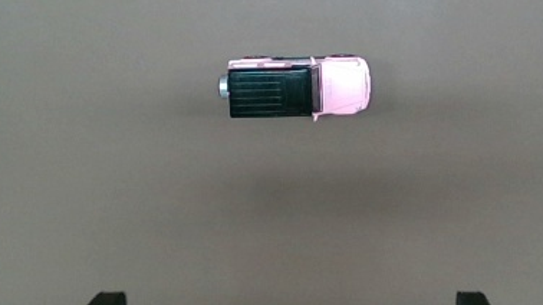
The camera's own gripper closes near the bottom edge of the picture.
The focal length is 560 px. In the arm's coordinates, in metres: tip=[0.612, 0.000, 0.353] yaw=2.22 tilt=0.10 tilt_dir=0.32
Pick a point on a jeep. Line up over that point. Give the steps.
Jeep: pixel (296, 88)
Spot straight below the gripper: (328, 90)
Offset right in the image ~ -0.019 m
Offset up in the image ~ 0.021 m
Image right, in the arm's axes = (cos(yaw), sin(yaw)) = (cos(2.22), sin(2.22)) = (-0.605, 0.797)
Image up, in the arm's axes = (-sin(yaw), cos(yaw)) = (-0.797, -0.605)
Move = offset right * image right + offset up * image up = -0.019 * (-0.605, 0.797) + 0.021 * (-0.797, -0.605) = (-0.005, -0.028) m
Goal = tip + move = (0.612, 0.000) + (-0.005, -0.028) = (0.607, -0.028) m
Length of the move = sqrt((-0.005)**2 + (-0.028)**2) = 0.028 m
Lined up before moving (within 0.02 m)? 0.028 >= 0.02, so no
